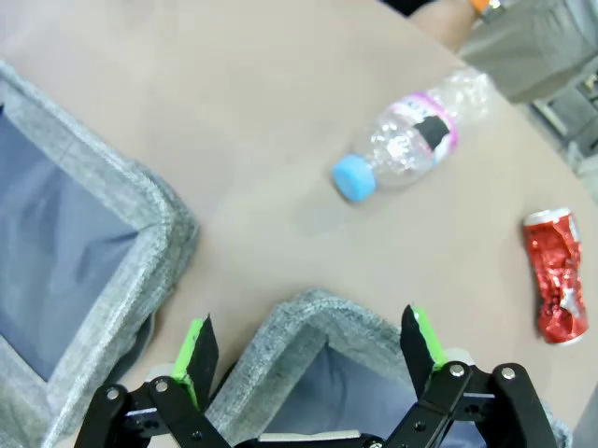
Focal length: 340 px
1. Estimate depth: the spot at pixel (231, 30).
0.267 m
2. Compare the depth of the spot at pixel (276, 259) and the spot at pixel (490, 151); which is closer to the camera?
The spot at pixel (276, 259)
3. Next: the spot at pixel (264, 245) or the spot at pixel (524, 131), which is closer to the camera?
The spot at pixel (264, 245)
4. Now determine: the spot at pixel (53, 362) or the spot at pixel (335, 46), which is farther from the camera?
The spot at pixel (335, 46)
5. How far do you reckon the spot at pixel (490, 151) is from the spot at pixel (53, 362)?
0.427 m
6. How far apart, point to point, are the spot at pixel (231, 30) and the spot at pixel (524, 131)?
0.314 m
